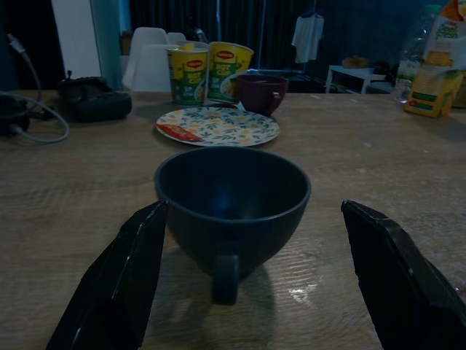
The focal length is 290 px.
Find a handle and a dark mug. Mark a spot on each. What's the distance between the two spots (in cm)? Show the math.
Handle: pixel (226, 281), depth: about 13.4 cm
Dark mug: pixel (238, 200), depth: about 23.3 cm
Offset across the image: about 3.0 cm
Depth offset = 23.3 - 13.4 = 9.9 cm
Distance = sqrt(offset across the image^2 + depth offset^2) = sqrt(3.0^2 + 9.9^2) = 10.3 cm
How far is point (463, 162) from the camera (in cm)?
41.1
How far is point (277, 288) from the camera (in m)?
0.198
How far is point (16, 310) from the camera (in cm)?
17.3
